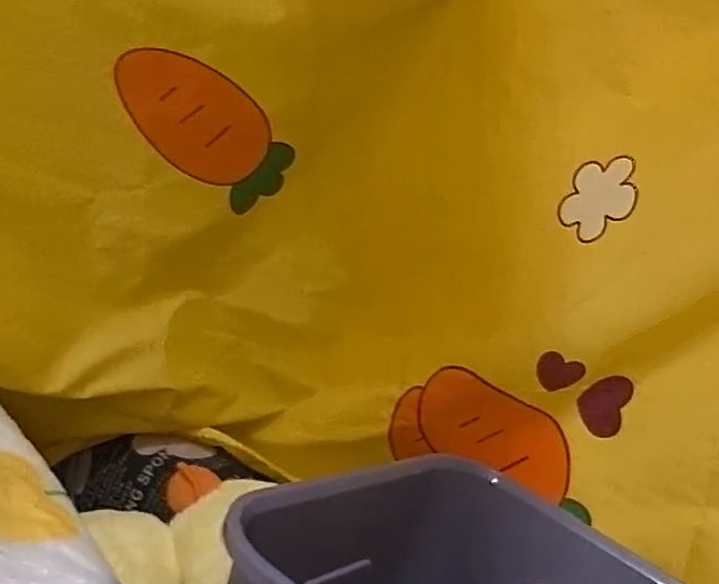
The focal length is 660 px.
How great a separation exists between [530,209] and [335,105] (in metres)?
0.175

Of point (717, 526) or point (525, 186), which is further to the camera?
point (525, 186)

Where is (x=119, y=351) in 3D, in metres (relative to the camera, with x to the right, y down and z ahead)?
(-0.182, 0.041, 0.476)

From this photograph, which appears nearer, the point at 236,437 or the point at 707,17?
the point at 707,17

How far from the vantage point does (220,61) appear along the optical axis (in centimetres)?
45.3

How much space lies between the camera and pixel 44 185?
1.328 feet

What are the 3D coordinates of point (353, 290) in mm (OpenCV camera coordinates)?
(-6, -2, 578)

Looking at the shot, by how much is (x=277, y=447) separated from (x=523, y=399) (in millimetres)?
235

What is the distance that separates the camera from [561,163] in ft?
1.573

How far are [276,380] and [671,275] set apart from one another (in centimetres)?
35.4

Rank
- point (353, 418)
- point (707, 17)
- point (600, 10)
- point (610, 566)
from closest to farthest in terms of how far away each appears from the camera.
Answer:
point (610, 566), point (707, 17), point (600, 10), point (353, 418)

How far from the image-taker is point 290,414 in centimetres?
60.2

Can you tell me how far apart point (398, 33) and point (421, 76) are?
42 mm

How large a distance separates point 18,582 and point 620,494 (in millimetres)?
419

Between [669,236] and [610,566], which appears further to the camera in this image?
[669,236]

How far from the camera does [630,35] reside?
0.445 metres

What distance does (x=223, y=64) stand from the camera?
45.5 centimetres

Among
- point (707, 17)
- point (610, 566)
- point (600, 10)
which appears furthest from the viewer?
point (600, 10)

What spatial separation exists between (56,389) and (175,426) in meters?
0.124

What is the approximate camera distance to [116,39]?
409 millimetres

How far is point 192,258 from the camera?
51.0cm

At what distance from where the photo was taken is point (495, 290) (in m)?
0.497

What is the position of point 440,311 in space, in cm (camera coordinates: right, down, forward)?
(6.5, 1.5, 52.7)
